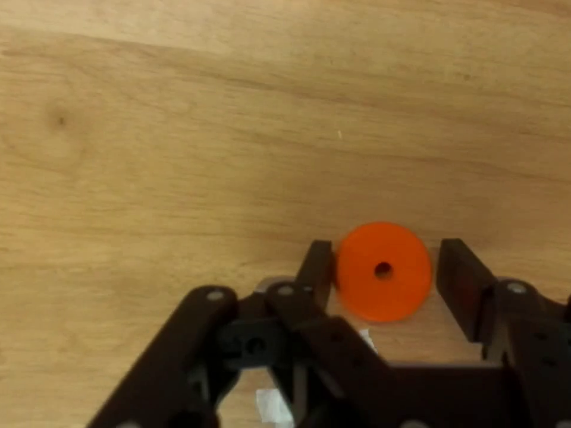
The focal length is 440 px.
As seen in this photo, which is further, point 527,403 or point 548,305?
point 548,305

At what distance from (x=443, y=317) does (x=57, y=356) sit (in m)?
0.15

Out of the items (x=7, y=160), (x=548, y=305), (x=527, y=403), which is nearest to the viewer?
(x=527, y=403)

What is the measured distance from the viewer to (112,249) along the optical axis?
0.17 meters

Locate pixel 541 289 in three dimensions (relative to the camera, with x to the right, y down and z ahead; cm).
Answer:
(10.3, 3.0, 17.1)

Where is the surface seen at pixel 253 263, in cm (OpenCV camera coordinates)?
(-1.2, 1.9, 16.7)

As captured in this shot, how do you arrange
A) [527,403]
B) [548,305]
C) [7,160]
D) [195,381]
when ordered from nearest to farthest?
[527,403] → [195,381] → [548,305] → [7,160]

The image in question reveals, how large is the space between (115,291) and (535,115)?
177mm

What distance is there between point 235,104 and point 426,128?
7.5 cm

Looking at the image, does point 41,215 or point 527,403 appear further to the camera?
point 41,215

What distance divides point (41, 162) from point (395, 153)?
0.436ft

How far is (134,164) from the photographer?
16.6 cm

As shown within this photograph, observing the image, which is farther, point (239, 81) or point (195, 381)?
point (239, 81)

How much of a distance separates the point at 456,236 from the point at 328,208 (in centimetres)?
5.2

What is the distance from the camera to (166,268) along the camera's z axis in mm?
166

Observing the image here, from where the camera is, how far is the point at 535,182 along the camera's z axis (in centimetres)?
17.1

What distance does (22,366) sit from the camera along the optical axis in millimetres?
164

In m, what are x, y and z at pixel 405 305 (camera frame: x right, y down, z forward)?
(0.045, 0.034, 0.162)

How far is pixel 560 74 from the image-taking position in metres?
0.17

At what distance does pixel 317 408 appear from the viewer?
0.286ft

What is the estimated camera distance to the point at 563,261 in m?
0.17

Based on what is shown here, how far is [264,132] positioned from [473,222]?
0.09 meters

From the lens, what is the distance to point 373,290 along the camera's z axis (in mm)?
161
